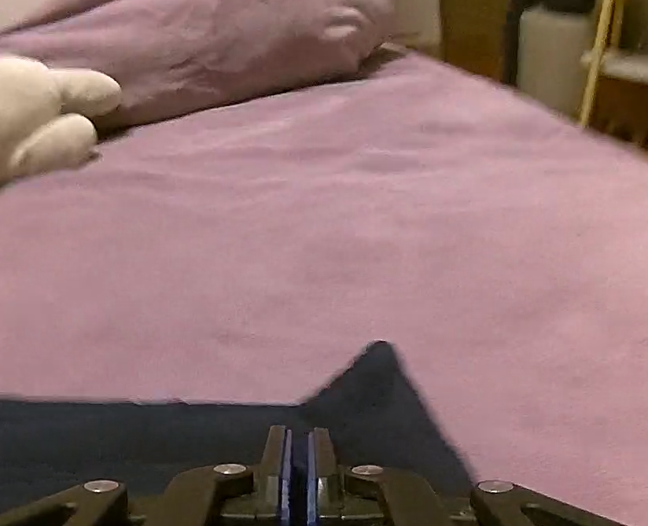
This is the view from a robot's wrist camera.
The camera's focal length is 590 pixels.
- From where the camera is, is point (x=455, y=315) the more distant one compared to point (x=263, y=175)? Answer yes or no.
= no
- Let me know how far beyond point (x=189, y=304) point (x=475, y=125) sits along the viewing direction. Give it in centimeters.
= 18.6
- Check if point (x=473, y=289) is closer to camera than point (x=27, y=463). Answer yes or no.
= no
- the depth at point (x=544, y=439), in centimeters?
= 18.0
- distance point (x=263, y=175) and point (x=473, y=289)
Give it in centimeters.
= 20.5
